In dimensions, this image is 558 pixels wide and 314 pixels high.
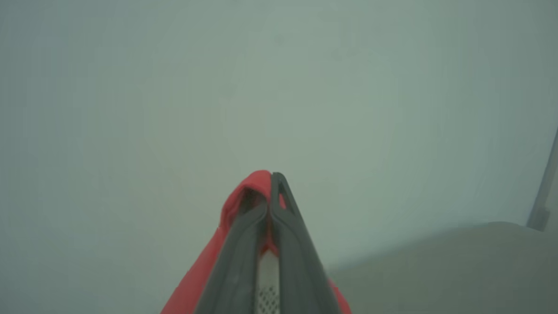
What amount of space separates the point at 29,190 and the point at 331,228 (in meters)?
0.522

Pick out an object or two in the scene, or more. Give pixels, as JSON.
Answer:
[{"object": "red clothing", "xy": [237, 197]}]

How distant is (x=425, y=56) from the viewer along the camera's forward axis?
426 mm

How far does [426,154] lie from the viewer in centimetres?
50.4

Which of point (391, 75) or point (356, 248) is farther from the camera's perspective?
point (356, 248)

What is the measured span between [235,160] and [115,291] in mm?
329

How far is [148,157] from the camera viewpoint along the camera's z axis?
14.08 inches

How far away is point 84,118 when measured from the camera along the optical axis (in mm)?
318

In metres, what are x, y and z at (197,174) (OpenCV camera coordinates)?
(-0.136, 0.029, 0.388)

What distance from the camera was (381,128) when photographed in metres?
0.456

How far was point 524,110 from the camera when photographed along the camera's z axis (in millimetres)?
571

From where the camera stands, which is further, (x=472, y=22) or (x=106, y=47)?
(x=472, y=22)

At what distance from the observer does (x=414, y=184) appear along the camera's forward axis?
52.2 cm

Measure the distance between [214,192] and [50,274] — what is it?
305 mm

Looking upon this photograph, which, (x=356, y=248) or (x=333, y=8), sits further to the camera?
(x=356, y=248)

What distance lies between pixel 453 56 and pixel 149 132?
55.5 centimetres

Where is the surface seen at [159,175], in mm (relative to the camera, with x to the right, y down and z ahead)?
(-192, 30, 370)

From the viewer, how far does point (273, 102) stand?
1.270ft
